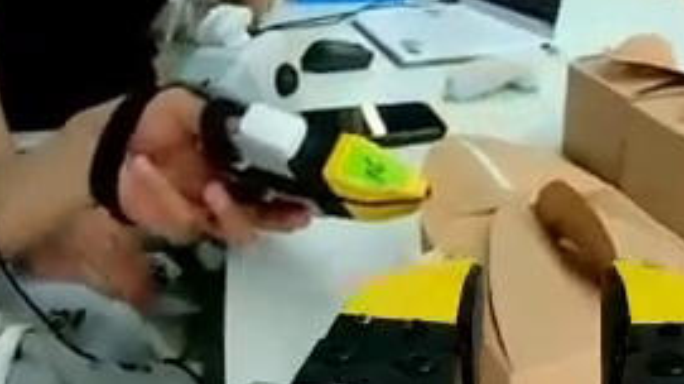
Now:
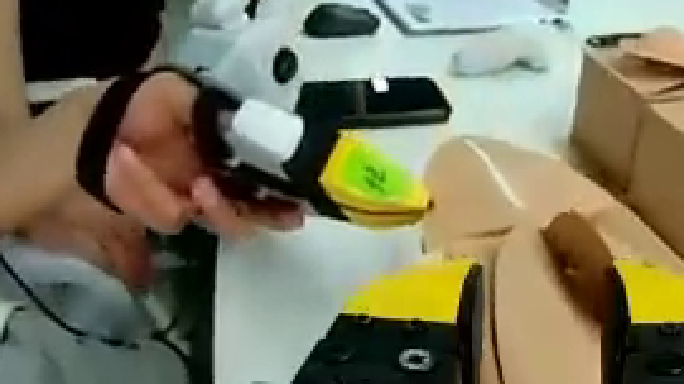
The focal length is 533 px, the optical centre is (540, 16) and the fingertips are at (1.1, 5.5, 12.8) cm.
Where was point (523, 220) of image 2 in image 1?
[515, 200]
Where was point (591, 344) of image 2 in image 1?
[589, 309]
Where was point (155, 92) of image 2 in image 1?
[164, 105]
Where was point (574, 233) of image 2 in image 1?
[565, 205]
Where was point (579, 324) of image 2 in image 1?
[574, 287]
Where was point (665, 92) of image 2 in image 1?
[647, 91]
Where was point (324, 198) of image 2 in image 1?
[327, 193]
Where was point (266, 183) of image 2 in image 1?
[273, 184]
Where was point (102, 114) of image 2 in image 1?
[111, 131]
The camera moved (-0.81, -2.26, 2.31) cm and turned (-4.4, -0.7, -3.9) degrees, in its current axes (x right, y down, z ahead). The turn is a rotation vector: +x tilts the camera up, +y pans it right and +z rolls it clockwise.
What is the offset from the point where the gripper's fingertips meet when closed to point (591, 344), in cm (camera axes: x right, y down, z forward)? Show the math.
Match in image 1: (589, 309)
Lens distortion: too large to triangulate
Estimated depth ≈ 15.0 cm
Right of the camera ≈ 1.7 cm
Down from the camera ≈ 10.8 cm
Offset = (right, down, depth) - fingertips = (1.7, 10.8, 15.0) - (1.1, 5.5, 12.8) = (0.6, 5.3, 2.2) cm
If I closed now, would that point be between the fingertips? no
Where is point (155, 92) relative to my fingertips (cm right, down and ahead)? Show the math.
Match in image 1: (164, 105)
Lens distortion: significant, but it mostly cancels in the depth
Corrected for the turn = (164, 105) rotated by (4.4, 0.7, 3.9) degrees = (173, 38)
Parallax in y = 38 - 92 = -54 px
Pixels from centre = 38 - 16 = 22 px
Depth = (focal length · move down - pixels from centre · move ahead) / parallax = (533 · (-2.26) - 22 · 2.31) / (-54) = (-1204.58 - 50.82) / (-54) = -1255.4 / (-54) = 23.2 cm
Right of the camera ≈ -21.0 cm
Down from the camera ≈ 4.1 cm
Offset = (right, down, depth) - fingertips = (-21.0, 4.1, 23.2) - (1.1, 5.5, 12.8) = (-22.1, -1.4, 10.4) cm
If I closed now, would that point be between the fingertips? no
